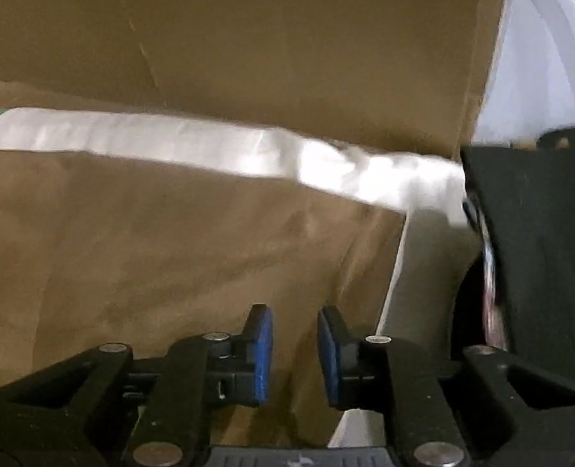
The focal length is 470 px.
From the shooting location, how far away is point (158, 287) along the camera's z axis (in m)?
0.254

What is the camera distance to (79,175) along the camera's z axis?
31.0 cm

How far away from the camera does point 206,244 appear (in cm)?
26.5

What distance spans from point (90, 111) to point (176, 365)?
14.44 inches

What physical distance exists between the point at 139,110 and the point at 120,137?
5.2 centimetres

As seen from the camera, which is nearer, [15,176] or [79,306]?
[79,306]

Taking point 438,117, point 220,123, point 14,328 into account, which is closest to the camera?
point 14,328

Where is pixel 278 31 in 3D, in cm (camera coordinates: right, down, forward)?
(-0.6, -12.0, 27.0)

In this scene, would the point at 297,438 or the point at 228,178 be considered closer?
the point at 297,438

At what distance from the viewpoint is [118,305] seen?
25.0 cm

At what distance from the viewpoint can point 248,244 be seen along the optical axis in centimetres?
26.1

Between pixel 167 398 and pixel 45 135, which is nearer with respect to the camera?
pixel 167 398

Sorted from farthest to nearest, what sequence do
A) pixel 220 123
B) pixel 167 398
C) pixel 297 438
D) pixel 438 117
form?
1. pixel 220 123
2. pixel 438 117
3. pixel 297 438
4. pixel 167 398

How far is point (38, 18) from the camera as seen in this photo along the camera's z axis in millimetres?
349

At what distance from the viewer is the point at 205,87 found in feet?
1.115

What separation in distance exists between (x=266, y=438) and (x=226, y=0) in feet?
0.787

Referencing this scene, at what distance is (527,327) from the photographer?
0.115m

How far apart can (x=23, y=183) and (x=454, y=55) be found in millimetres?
298

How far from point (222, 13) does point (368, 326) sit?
0.201 meters

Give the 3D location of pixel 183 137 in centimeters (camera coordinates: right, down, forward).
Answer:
(-7.3, -6.7, 33.0)

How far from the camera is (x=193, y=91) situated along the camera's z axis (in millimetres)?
349

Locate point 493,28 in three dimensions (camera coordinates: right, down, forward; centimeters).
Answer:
(10.7, -10.6, 21.8)

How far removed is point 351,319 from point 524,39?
184 mm
